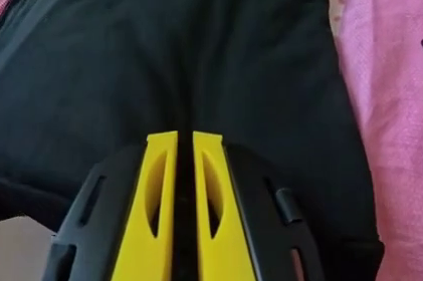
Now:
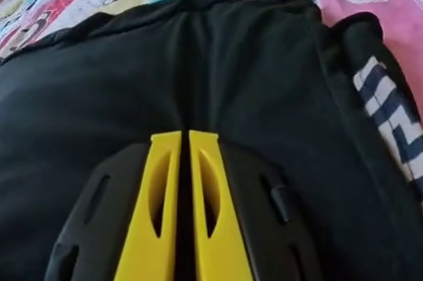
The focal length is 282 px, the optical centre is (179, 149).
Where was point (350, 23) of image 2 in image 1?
moved
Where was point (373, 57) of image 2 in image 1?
moved
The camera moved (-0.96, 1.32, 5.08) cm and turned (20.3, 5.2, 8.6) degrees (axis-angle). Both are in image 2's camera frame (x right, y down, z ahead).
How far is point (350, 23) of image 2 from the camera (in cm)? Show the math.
In image 1: it moved, so can't triangulate
Depth by eye ≈ 15.6 cm
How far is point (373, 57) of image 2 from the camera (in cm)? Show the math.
In image 1: it moved, so can't triangulate
Depth by eye ≈ 12.1 cm
